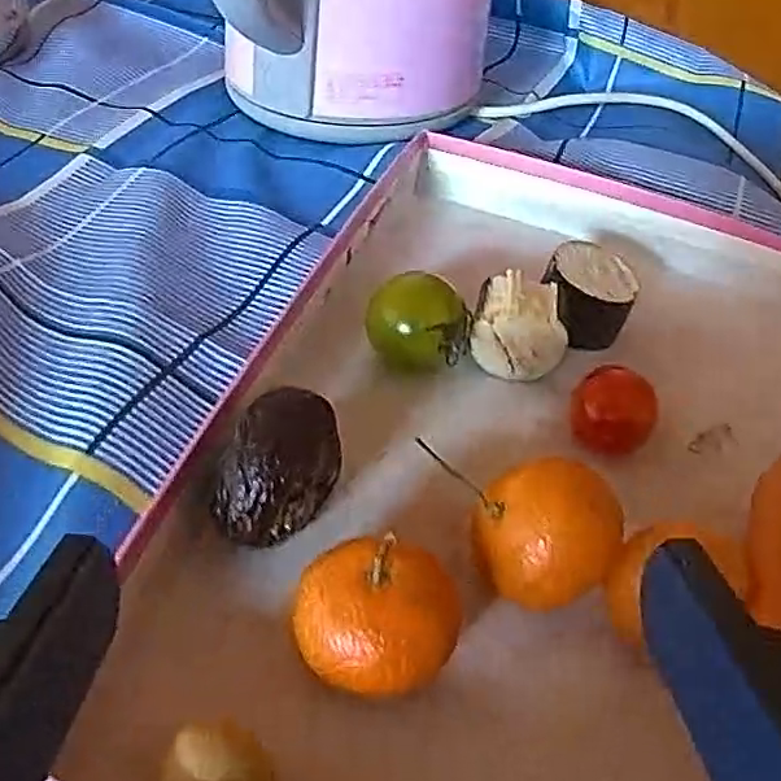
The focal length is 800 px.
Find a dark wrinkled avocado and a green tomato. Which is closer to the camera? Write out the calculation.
Dark wrinkled avocado: at (279, 462), depth ≈ 18.6 cm
Green tomato: at (417, 321), depth ≈ 24.7 cm
Depths: 18.6 < 24.7
Closer: dark wrinkled avocado
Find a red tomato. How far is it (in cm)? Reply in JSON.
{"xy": [611, 404], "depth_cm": 23.9}
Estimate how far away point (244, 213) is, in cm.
32.9
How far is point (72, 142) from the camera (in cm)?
37.6
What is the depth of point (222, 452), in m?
0.20
